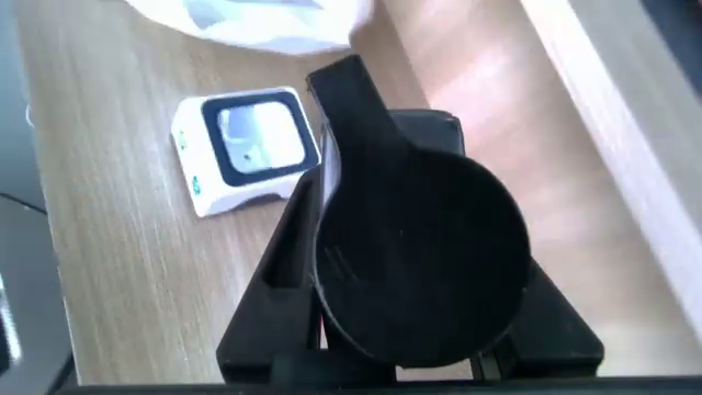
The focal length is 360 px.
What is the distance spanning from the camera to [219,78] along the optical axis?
0.396m

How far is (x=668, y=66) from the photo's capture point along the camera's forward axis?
278 millimetres

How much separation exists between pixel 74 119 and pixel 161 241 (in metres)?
0.132

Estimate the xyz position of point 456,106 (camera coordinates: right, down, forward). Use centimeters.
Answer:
(15.5, -12.6, 51.3)

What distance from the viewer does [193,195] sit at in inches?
12.70

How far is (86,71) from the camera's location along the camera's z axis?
32.8 centimetres

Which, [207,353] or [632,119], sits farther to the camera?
[207,353]

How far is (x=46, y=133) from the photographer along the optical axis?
0.972ft

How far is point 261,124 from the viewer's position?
328mm

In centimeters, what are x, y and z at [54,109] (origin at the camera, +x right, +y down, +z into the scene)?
(-25.4, -7.3, 30.5)

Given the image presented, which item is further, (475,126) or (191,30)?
(475,126)

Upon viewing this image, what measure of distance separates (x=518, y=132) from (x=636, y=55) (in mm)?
202

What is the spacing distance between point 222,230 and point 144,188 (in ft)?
0.254

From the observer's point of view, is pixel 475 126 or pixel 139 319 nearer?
pixel 139 319

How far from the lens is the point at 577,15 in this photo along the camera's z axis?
22.9 centimetres

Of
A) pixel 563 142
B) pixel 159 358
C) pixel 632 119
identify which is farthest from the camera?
pixel 563 142

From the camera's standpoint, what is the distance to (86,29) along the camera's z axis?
342 millimetres

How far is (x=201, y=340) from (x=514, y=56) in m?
0.456

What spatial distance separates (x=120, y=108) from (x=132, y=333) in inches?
7.96

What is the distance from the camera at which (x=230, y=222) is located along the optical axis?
1.137 feet

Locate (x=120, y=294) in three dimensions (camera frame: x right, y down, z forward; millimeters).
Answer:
(-183, 80, 283)

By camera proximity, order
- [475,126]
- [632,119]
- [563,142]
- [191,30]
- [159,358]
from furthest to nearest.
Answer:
[475,126], [563,142], [191,30], [159,358], [632,119]
